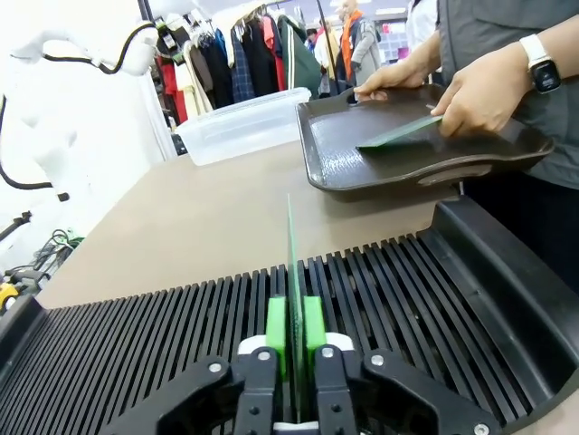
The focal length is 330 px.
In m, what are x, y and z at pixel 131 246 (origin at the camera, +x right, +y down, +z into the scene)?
(-0.231, 0.029, 0.435)

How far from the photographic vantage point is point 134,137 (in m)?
1.766

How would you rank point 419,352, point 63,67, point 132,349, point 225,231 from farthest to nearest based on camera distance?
point 63,67 → point 225,231 → point 132,349 → point 419,352

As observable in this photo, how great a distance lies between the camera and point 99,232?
52.7 cm

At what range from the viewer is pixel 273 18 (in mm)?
1666

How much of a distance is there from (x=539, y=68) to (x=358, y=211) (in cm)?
28.2

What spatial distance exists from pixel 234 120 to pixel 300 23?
149.0cm

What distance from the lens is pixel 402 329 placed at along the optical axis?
185 mm

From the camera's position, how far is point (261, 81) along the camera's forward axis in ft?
5.714

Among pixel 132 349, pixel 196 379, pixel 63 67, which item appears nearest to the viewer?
pixel 196 379

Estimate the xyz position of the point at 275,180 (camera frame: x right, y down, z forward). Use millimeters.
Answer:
(-25, -74, 525)

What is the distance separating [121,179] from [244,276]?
1.925 metres

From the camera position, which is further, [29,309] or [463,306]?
[29,309]

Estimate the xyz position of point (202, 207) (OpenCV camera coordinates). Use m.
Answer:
(-0.141, -0.030, 0.504)

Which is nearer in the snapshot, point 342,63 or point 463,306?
point 463,306

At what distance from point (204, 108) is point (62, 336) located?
182.8 cm

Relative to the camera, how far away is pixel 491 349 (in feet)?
0.501

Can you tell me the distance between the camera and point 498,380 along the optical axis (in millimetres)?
135

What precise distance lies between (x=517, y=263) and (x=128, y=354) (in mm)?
273

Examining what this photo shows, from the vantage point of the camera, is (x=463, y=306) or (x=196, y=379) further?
(x=463, y=306)

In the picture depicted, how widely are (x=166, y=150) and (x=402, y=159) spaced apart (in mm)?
2017

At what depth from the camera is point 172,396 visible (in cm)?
8.5

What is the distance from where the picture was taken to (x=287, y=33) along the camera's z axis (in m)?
1.642
